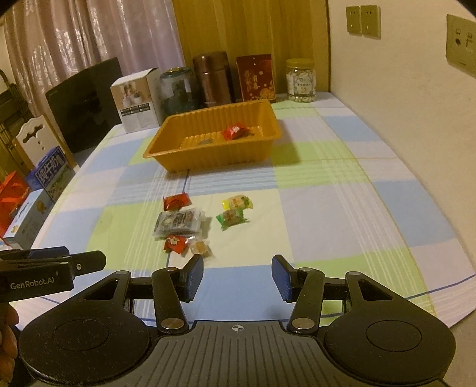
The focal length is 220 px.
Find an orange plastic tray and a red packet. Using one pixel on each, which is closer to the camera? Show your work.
Orange plastic tray: at (182, 156), depth ~ 41.2 cm
Red packet: at (237, 131), depth ~ 49.9 cm
Comparison: 41.2 < 49.9
Closer to the camera: orange plastic tray
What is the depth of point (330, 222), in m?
0.306
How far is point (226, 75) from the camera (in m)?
0.595
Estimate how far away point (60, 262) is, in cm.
12.4
